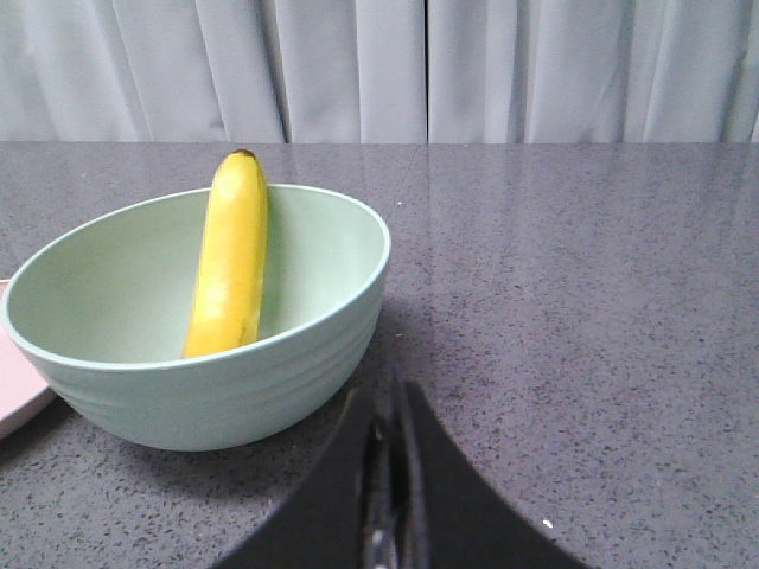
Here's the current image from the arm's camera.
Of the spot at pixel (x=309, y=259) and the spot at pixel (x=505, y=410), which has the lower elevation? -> the spot at pixel (x=505, y=410)
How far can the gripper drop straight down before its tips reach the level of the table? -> 15.7 cm
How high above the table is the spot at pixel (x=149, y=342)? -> 2.3 cm
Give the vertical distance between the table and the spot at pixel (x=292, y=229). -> 7.0 cm
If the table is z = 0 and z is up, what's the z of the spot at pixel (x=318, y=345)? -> 8.6 cm
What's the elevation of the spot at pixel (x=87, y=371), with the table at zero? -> 9.5 cm
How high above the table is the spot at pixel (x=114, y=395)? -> 8.1 cm
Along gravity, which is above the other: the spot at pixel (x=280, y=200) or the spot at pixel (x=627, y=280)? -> the spot at pixel (x=280, y=200)
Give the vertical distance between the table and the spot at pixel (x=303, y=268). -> 4.4 cm
